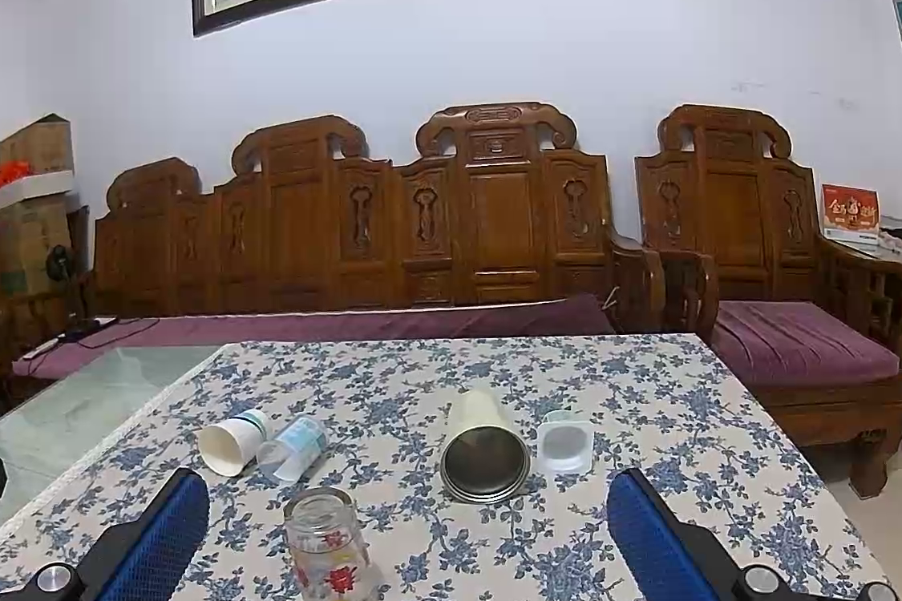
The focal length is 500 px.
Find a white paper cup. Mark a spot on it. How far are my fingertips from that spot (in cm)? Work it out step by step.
Where the fingertips would meet: at (411, 473), depth ≈ 12.9 cm
White paper cup: at (225, 446), depth ≈ 56.9 cm
Ahead = object depth − fingertip depth = 56.9 − 12.9 = 44.0 cm
Right of the fingertips ≈ -22.5 cm
Down from the fingertips ≈ 9.8 cm
Straight-line distance = √(ahead² + right² + down²) = √(44.0² + (-22.5)² + 9.8²) = 50.4 cm
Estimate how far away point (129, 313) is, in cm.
189.4
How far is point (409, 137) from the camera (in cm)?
158.4
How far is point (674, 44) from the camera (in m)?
1.273
